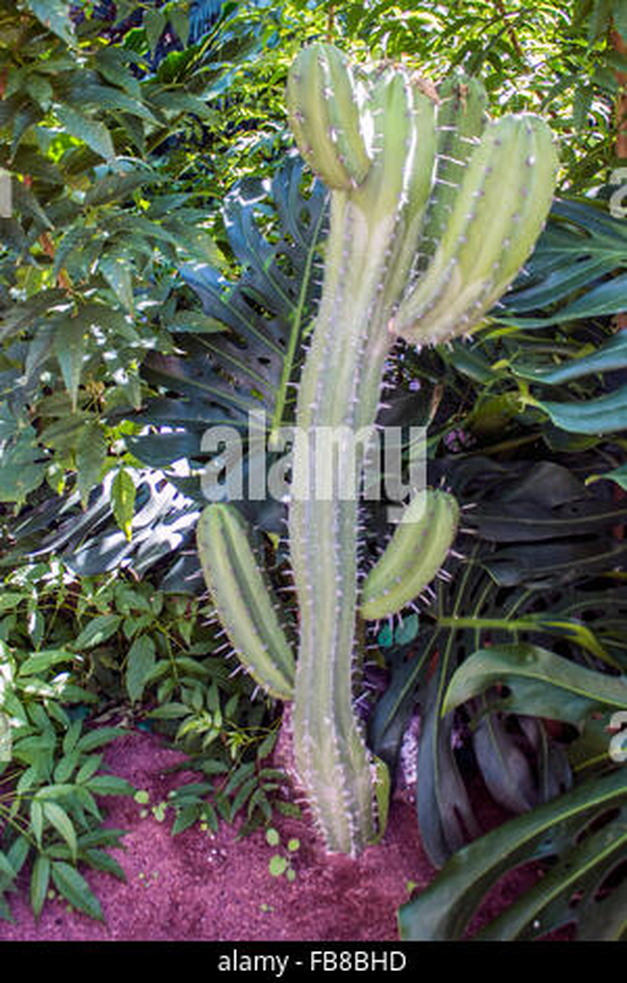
the monstera leaf at (239,335) len ... 0.8 m
the cactus arm at (485,231) size along longest axis ... 0.4 m
